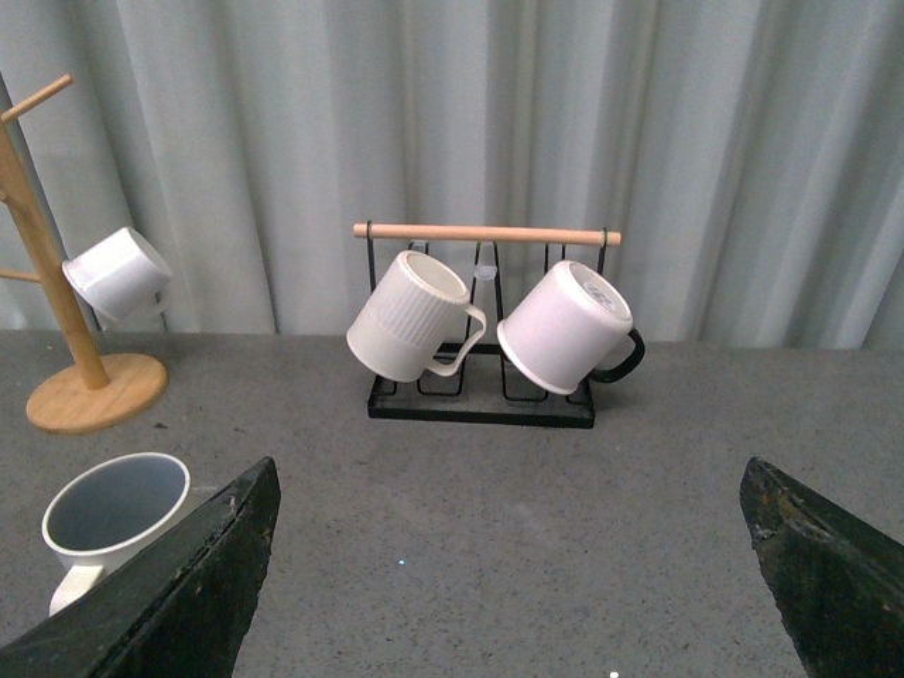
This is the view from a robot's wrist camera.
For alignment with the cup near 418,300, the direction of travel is left.
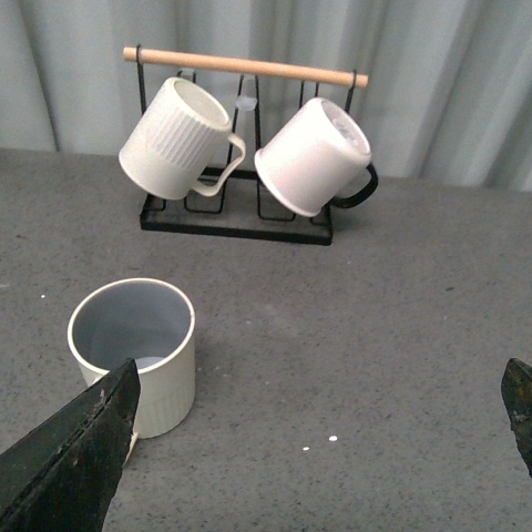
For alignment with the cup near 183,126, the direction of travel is left.
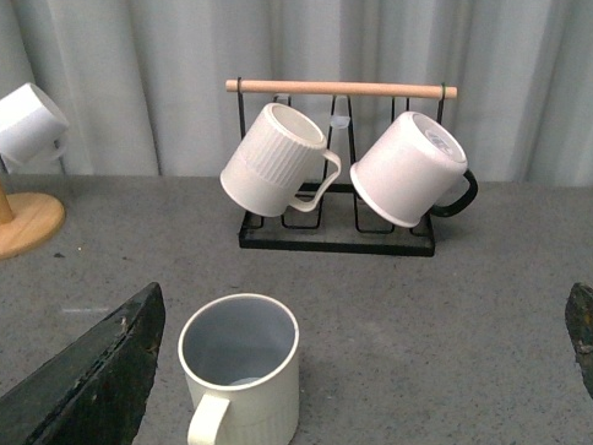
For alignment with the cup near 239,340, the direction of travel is left.
